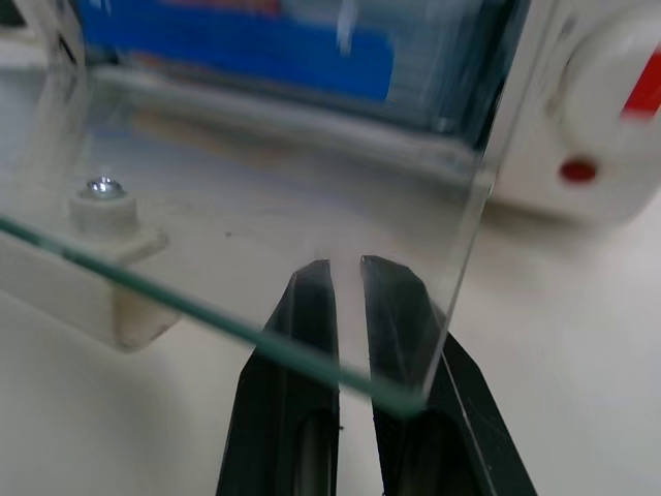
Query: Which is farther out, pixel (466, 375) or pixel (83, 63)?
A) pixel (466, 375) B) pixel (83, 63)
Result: B
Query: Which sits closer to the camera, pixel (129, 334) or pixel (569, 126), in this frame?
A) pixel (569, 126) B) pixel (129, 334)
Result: B
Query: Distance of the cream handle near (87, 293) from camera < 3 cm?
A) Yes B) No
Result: B
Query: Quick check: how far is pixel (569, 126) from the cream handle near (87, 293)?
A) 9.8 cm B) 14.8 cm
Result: B
